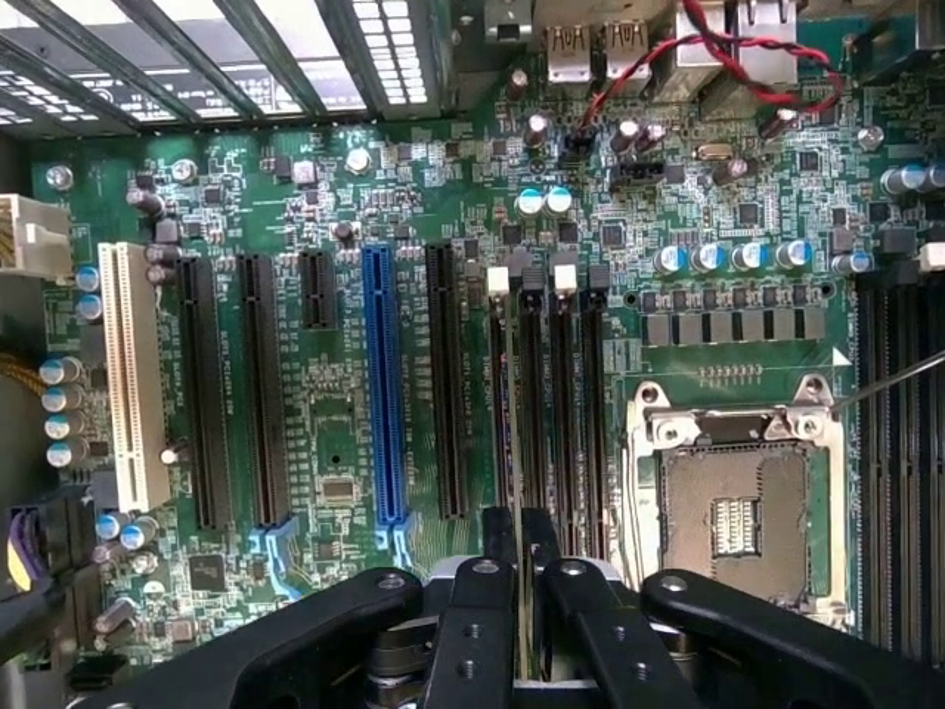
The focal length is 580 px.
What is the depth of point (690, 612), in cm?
9.6
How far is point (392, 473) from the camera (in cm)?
19.1
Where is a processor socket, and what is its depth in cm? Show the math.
Position in the image: (734, 510)
Endpoints: (622, 496), (846, 500)
Size in pixels = √((846 - 622)² + (500 - 496)²) = 224 px
Physical size ≈ 7.8 cm
Depth = focal length · physical size / size in pixels = 580 · 7.8 / 224 = 20.2 cm
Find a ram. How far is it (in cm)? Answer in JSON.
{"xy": [516, 429], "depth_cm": 19.3}
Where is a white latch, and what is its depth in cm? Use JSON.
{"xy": [498, 279], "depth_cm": 17.8}
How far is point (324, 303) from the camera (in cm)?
19.0
